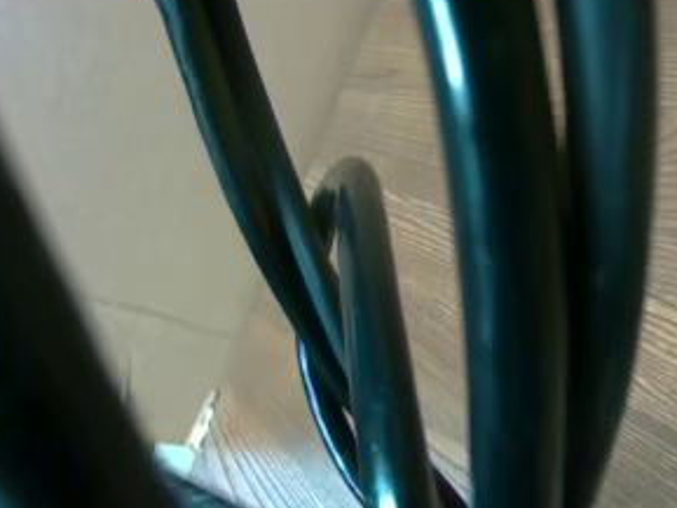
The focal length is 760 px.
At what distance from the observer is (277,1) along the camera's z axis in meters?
0.900

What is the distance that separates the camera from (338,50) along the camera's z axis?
0.937 metres

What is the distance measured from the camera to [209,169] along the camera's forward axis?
0.912 metres

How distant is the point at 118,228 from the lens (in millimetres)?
890

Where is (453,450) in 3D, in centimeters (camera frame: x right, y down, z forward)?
(8.9, 15.2, 57.7)

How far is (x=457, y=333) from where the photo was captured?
0.615m

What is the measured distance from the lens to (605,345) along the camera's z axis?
65 millimetres

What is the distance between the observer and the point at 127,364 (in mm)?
935

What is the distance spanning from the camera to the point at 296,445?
77.6cm

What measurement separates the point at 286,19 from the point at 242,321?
358mm

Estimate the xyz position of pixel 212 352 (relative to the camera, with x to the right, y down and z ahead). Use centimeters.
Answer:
(-14.9, 12.1, 96.9)

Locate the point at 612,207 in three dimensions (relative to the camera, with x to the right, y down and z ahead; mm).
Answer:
(23, -4, 62)

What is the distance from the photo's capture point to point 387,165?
0.786 m

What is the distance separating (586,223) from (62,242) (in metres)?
0.866

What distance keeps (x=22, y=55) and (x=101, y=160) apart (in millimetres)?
120

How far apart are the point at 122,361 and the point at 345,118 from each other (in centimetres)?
38.0

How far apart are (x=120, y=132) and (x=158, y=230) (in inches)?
4.44
